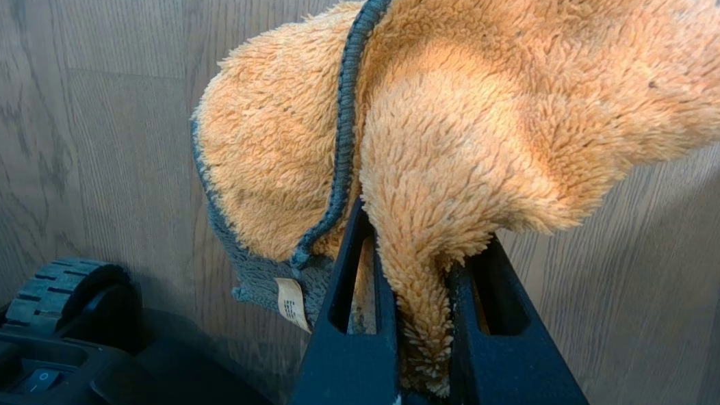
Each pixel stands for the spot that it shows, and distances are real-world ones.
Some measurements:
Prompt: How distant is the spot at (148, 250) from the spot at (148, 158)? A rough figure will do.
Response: 114 mm.

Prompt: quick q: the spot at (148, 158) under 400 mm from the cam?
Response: No.

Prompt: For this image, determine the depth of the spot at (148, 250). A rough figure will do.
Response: 531 mm.

